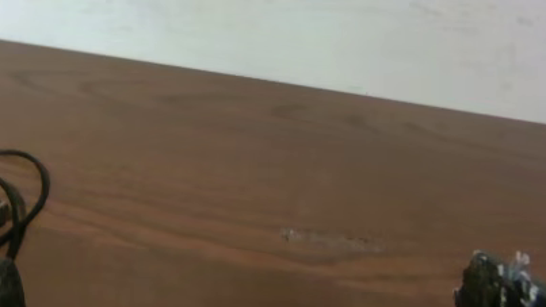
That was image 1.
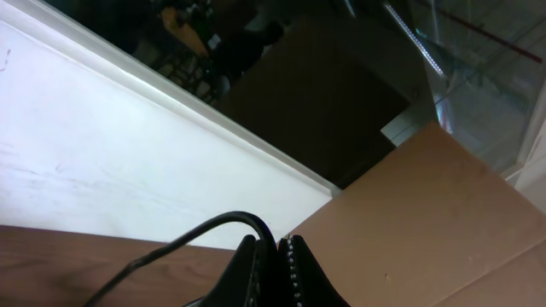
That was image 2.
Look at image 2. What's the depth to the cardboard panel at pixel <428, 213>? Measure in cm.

80.6 cm

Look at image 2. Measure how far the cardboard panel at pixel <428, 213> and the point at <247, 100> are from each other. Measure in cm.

87.9 cm

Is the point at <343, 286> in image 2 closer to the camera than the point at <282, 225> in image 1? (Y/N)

N

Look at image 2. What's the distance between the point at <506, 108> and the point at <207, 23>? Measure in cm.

321.3 cm

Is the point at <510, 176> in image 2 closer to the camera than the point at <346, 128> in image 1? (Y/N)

N

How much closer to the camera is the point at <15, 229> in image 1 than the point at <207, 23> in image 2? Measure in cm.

209.1 cm

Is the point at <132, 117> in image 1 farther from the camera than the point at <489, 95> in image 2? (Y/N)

N

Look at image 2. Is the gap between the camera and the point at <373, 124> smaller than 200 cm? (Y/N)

Y

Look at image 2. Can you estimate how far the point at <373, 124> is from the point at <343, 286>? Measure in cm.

55.4 cm

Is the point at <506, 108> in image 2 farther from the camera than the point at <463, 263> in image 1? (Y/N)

Y

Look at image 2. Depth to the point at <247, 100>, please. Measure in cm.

131.4 cm

